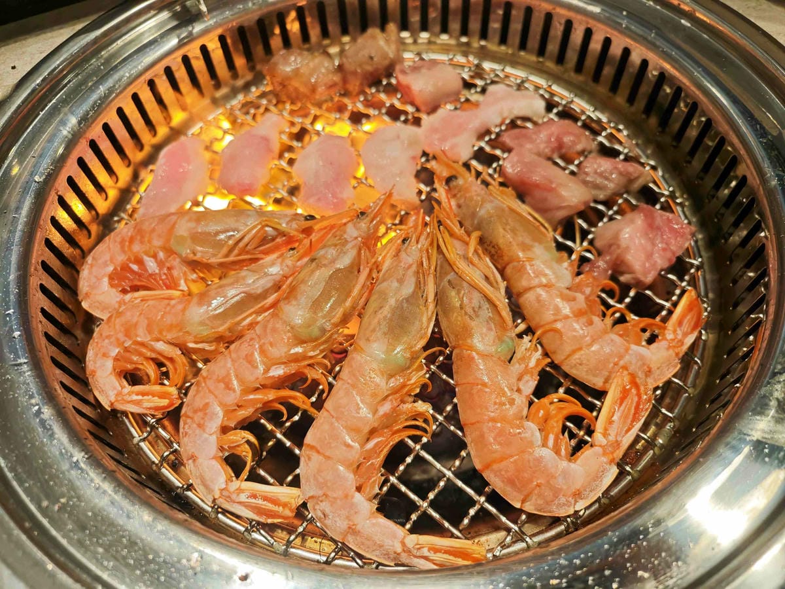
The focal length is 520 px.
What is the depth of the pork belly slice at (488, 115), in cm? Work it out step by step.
Opposite edges: (425, 151), (533, 91)
Physical span: about 6.6 cm
Span in pixels = sqrt((533 - 425)^2 + (151 - 91)^2) = 124 px
Distance from the camera = focal length * physical span / span in pixels = 520 * 6.6 / 124 = 27.7 cm
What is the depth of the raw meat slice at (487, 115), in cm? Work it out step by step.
Opposite edges: (424, 150), (533, 92)
Physical span: about 6.7 cm
Span in pixels = sqrt((533 - 424)^2 + (150 - 92)^2) = 123 px
Distance from the camera = focal length * physical span / span in pixels = 520 * 6.7 / 123 = 28.3 cm
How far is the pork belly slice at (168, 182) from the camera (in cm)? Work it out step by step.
Opposite edges: (193, 136), (162, 214)
Physical span: about 4.4 cm
Span in pixels = sqrt((193 - 162)^2 + (214 - 136)^2) = 84 px
Distance from the camera = focal length * physical span / span in pixels = 520 * 4.4 / 84 = 27.2 cm
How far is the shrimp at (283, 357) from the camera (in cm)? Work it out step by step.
Opposite edges: (383, 195), (279, 521)
Physical span: about 13.9 cm
Span in pixels = sqrt((383 - 279)^2 + (521 - 195)^2) = 342 px
Distance from the camera = focal length * physical span / span in pixels = 520 * 13.9 / 342 = 21.1 cm
